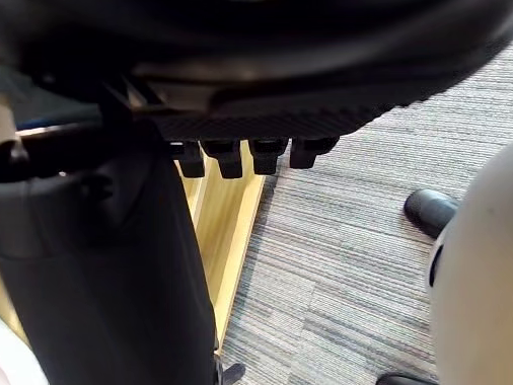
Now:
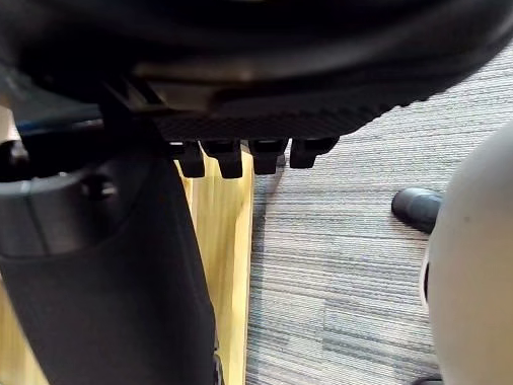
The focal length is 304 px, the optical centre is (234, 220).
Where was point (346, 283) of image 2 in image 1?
[340, 271]
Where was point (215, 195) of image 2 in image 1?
hidden
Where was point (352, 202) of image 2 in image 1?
[365, 192]
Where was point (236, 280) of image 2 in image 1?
[233, 246]
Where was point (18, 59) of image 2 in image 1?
on the gripper
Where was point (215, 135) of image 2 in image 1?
on the gripper
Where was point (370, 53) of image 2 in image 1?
on the gripper
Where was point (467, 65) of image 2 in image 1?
on the gripper
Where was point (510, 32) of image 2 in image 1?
on the gripper
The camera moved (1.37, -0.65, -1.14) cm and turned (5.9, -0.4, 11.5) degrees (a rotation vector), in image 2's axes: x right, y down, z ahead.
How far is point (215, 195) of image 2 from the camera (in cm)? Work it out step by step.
Match in image 1: hidden, so can't triangulate
Depth by eye ≈ 54.6 cm
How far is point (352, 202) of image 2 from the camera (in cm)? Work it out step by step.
Match in image 1: (365, 192)
Lens distortion: small
Corrected for the turn = (365, 192) rotated by (-5.9, 0.4, -11.5) degrees = (361, 198)
Disparity in x = 361 − 352 = 9 px, too small to triangulate
Depth by eye ≈ 57.3 cm
